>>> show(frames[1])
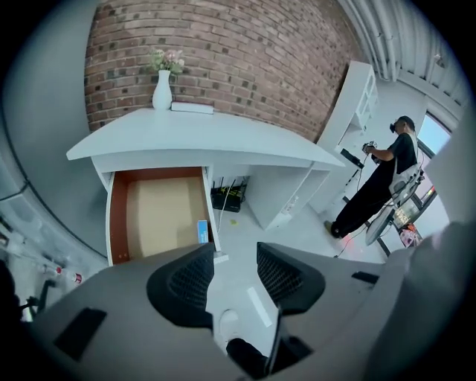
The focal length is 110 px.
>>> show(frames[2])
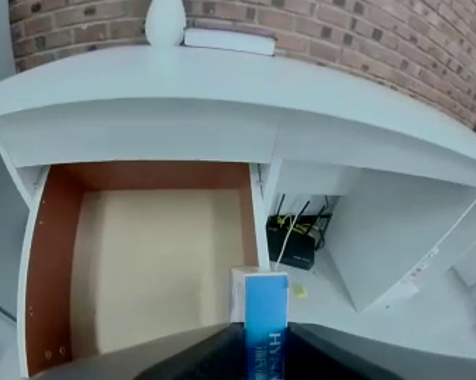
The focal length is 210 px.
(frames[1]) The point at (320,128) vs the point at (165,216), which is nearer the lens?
the point at (165,216)
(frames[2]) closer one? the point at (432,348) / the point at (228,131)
the point at (228,131)
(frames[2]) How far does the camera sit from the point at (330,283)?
84.9 centimetres
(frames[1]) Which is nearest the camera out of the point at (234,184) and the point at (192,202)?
the point at (192,202)
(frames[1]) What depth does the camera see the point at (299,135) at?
117.1 centimetres
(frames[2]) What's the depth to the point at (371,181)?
74.2 centimetres
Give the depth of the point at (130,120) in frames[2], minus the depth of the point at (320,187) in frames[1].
-118.0 centimetres
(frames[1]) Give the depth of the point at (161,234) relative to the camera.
32.3 centimetres
